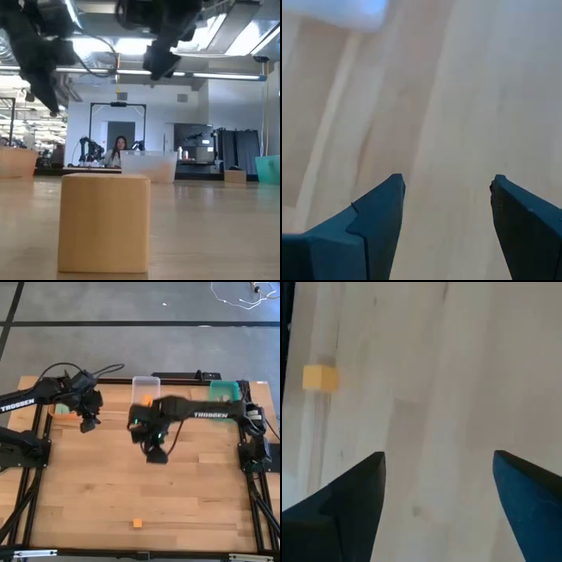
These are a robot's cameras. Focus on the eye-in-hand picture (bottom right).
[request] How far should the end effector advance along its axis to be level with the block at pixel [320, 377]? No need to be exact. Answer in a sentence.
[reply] Counting only the direction the gripper points, the block at pixel [320, 377] is ahead of the jaw tips by 22 centimeters.
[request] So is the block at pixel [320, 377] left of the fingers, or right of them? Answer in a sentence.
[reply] The lateral correction needed for the block at pixel [320, 377] is to the left.
